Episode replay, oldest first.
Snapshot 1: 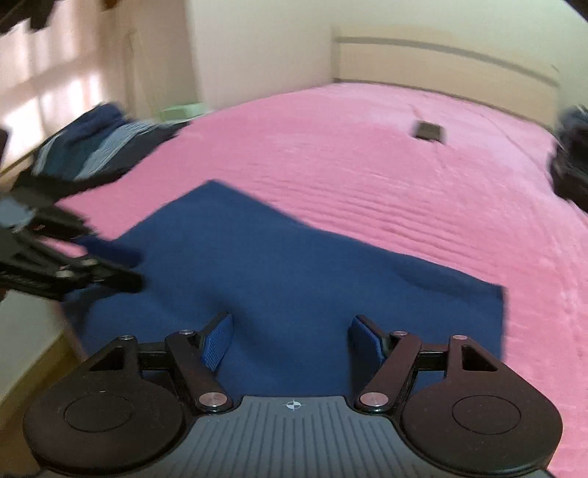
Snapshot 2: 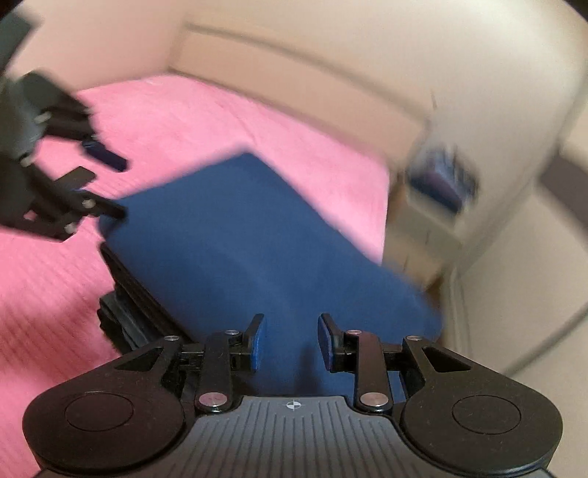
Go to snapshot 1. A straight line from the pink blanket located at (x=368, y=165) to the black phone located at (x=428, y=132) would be 13 in long.
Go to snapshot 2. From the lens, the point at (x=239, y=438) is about 2 in away.
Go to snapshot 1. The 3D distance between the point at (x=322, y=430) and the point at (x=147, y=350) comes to 3 in.
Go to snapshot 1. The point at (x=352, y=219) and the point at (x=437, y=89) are 62 in apart.
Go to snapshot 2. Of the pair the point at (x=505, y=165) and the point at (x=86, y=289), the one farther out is the point at (x=505, y=165).
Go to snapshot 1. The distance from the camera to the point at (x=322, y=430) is 2 in.
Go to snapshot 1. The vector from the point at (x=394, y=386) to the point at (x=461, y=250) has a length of 11 in.
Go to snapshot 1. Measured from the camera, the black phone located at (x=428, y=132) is 24 in away.
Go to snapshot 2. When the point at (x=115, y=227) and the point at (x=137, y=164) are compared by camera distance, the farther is the point at (x=137, y=164).
